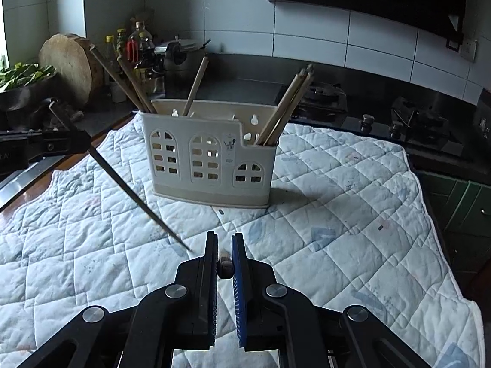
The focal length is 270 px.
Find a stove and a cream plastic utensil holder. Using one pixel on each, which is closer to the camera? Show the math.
Stove: pixel (409, 125), depth: about 75.1 cm
Cream plastic utensil holder: pixel (203, 158), depth: about 37.0 cm
Comparison: 37.0 < 75.1
Closer: cream plastic utensil holder
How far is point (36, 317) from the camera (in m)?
0.227
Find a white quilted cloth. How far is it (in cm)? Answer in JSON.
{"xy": [346, 233], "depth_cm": 35.5}
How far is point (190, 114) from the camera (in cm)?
40.0
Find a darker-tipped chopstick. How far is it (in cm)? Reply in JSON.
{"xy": [194, 92], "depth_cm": 30.9}
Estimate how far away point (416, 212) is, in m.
0.375
